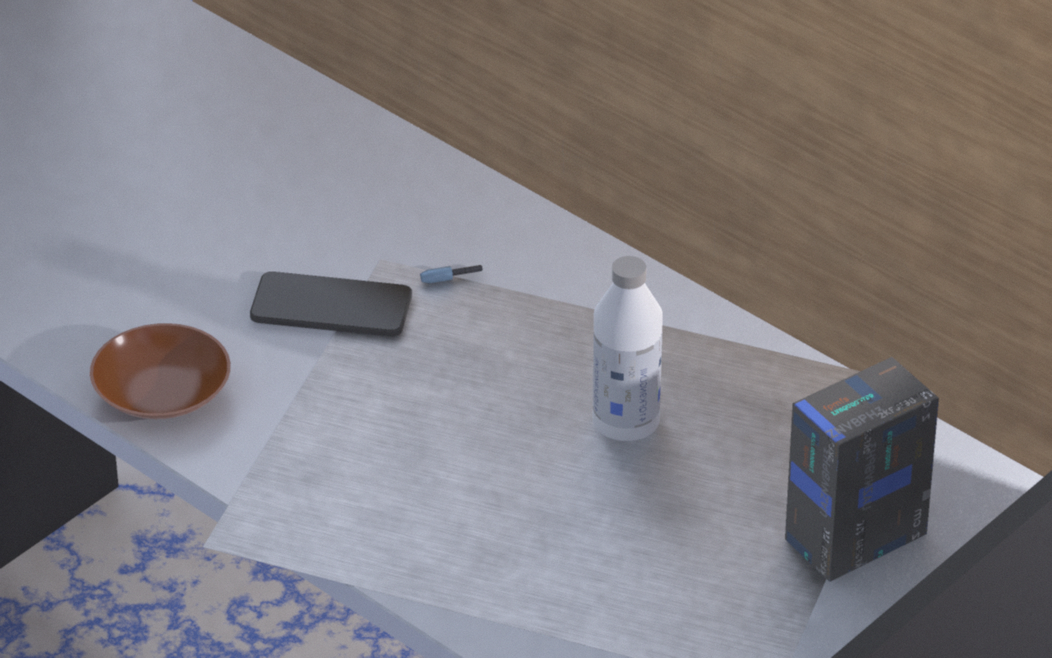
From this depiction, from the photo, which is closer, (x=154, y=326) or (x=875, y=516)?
(x=875, y=516)

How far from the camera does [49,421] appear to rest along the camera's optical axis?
14.718 feet

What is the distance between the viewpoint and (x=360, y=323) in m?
3.607

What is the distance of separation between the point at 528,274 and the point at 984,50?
478 millimetres

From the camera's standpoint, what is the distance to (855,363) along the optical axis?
12.753 feet

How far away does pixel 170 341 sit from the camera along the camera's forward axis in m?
3.577

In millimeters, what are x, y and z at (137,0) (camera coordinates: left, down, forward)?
(399, -337, 4010)

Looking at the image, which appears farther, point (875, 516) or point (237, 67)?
point (237, 67)

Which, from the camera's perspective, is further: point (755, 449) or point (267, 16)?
point (267, 16)

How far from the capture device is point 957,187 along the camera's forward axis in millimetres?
3653

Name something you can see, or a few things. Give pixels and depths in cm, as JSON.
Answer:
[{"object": "bottle", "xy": [627, 355], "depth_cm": 343.0}, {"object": "box", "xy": [860, 468], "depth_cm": 329.0}]

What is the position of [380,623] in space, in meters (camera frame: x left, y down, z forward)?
(0.124, 0.253, 3.351)

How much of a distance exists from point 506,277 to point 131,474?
1114 millimetres

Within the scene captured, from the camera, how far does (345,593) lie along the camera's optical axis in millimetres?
3366

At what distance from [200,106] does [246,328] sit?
0.345m

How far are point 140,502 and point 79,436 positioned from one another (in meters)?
0.132

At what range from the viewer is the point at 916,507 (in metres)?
3.370

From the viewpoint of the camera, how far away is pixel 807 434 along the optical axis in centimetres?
329.3
